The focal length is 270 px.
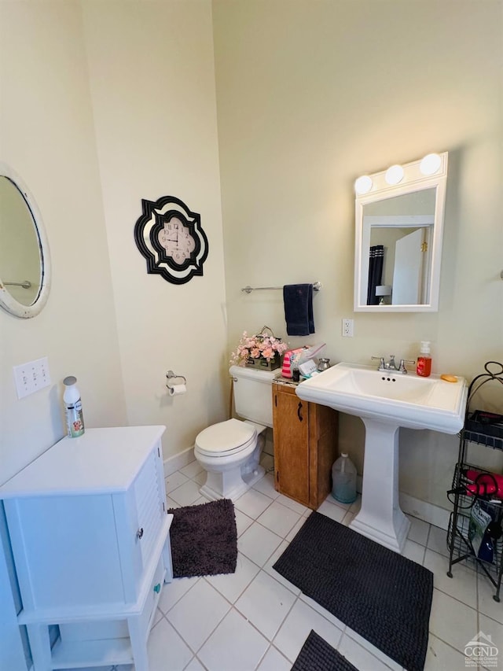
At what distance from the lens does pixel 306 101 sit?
166 cm

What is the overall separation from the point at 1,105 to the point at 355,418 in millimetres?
2211

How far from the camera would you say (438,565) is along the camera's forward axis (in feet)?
4.25

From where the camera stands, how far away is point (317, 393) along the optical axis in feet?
4.26

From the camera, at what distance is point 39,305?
105 centimetres

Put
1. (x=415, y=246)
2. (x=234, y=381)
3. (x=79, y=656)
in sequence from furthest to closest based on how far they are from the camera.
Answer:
(x=234, y=381), (x=415, y=246), (x=79, y=656)

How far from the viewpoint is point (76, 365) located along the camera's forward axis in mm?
1276

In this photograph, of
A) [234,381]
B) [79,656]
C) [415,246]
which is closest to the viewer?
[79,656]

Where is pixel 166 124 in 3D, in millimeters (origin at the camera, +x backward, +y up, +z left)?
(-1825, 1446, 586)

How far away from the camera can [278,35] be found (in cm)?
170

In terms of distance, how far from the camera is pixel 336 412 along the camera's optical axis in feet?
5.84

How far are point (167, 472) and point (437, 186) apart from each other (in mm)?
2446

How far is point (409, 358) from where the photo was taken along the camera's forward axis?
1484mm

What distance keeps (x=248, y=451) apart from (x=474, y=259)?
1.60 m

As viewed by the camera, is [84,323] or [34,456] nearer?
[34,456]

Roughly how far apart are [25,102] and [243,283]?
1.50 m

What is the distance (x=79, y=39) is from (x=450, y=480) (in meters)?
3.00

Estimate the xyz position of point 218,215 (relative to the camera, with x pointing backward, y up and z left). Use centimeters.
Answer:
(-225, 101, 28)

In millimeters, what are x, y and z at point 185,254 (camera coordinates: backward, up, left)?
(-2006, 611, 501)

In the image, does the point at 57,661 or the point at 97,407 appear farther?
the point at 97,407

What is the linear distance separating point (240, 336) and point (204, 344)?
31 centimetres

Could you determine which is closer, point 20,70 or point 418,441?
point 20,70

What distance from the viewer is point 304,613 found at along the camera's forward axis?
1.13 metres
